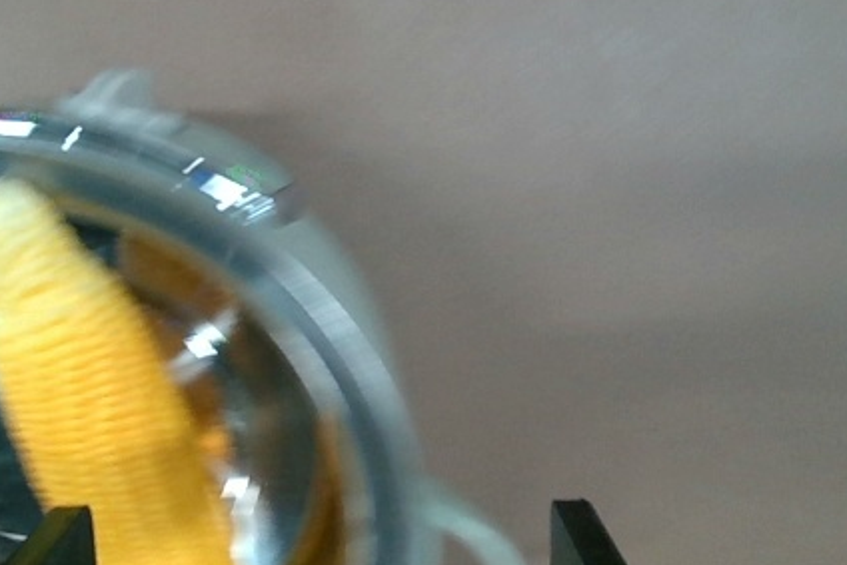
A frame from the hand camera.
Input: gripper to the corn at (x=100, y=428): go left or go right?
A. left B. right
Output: A
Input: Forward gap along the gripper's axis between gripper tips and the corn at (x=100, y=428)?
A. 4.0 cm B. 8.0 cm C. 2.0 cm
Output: A
